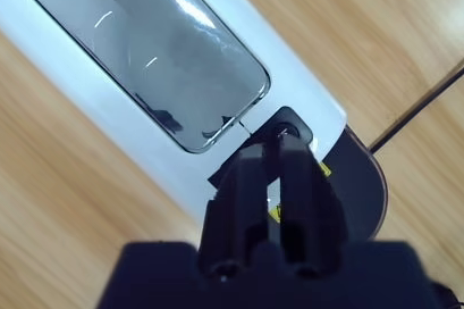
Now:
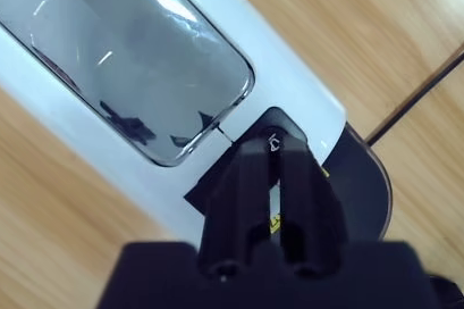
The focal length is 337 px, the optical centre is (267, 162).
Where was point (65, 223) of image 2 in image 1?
[83, 217]
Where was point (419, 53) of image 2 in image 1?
[418, 70]
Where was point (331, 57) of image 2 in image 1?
[336, 71]
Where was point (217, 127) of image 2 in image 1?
[238, 121]
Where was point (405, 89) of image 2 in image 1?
[405, 103]
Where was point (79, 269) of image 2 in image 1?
[94, 262]
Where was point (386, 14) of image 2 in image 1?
[387, 33]
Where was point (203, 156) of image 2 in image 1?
[225, 145]
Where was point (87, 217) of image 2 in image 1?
[105, 212]
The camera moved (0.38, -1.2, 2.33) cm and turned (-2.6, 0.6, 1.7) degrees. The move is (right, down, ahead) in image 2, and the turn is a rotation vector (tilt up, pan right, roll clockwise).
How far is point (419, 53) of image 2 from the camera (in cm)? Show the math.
Match in image 1: (418, 70)
Lens distortion: small
With the camera's turn undone = (418, 70) rotated by (2.6, -0.6, -1.7) degrees = (413, 49)
Shift in x = 413 − 419 = -6 px, too small to triangulate
Depth ≈ 35.9 cm
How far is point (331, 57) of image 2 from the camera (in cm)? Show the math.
Match in image 1: (336, 71)
Lens distortion: small
With the camera's turn undone = (336, 71) rotated by (2.6, -0.6, -1.7) degrees = (330, 53)
Shift in y = 53 − 57 = -4 px, too small to triangulate
Depth ≈ 34.6 cm
